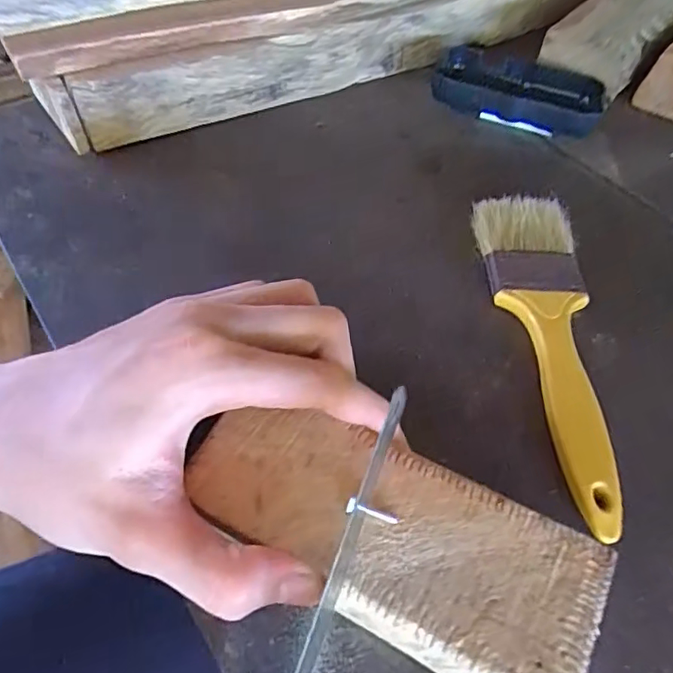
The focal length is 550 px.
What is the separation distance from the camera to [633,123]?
1.236 ft

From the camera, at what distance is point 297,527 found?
0.175 m

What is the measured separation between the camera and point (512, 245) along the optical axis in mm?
283

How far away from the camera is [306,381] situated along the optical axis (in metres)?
0.184

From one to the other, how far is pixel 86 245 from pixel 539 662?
0.268 meters

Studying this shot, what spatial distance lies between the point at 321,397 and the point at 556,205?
0.187 m

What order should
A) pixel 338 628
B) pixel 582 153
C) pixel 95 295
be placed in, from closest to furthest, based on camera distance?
1. pixel 338 628
2. pixel 95 295
3. pixel 582 153

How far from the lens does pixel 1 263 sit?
1.006 m

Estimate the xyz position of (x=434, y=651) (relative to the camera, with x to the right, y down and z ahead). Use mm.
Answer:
(28, 91, 158)

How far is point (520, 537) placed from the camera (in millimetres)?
175

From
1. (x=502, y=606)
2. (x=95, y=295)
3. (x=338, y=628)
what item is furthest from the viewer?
(x=95, y=295)

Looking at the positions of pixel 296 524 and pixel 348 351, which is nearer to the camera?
pixel 296 524

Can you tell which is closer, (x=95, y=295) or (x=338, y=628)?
(x=338, y=628)

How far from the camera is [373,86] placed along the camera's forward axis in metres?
0.393

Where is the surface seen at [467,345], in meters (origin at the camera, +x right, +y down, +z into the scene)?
(0.064, 0.005, 0.266)

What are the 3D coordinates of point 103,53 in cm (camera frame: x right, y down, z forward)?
(-13.3, -16.1, 31.1)

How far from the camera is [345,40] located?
0.369m

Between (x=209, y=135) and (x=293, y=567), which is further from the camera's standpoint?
(x=209, y=135)

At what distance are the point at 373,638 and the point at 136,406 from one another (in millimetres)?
109

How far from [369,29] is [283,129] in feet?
0.311

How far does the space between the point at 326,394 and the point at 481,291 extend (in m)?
0.125

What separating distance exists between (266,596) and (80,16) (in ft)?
1.093

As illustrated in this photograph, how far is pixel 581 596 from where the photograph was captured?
0.165 meters
